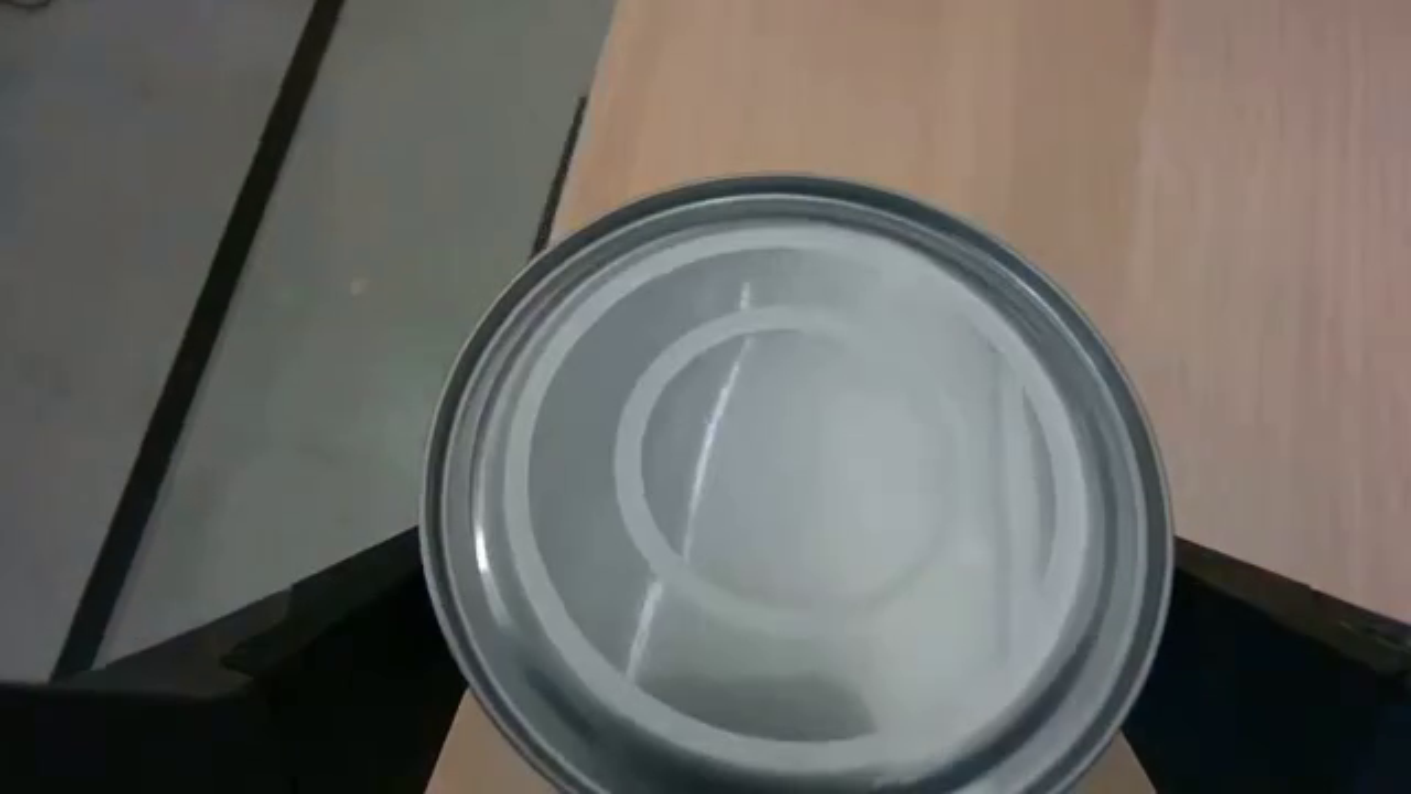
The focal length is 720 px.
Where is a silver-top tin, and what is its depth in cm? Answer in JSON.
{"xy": [799, 490], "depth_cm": 8.3}
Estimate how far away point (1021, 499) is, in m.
0.080
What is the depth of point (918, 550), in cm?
8.0
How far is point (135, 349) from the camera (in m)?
1.304
